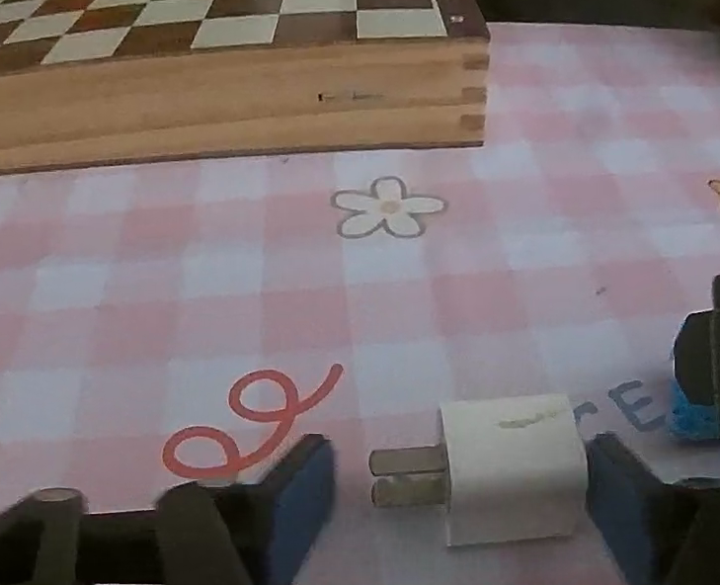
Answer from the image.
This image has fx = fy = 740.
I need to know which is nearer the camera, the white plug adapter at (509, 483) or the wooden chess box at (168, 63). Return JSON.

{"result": "white plug adapter"}

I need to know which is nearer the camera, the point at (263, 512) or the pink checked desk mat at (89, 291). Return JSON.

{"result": "point at (263, 512)"}

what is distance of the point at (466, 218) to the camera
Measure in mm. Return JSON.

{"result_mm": 247}

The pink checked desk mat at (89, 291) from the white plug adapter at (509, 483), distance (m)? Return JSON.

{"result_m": 0.15}

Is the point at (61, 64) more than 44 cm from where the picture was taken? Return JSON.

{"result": false}

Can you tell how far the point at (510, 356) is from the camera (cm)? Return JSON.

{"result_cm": 20}

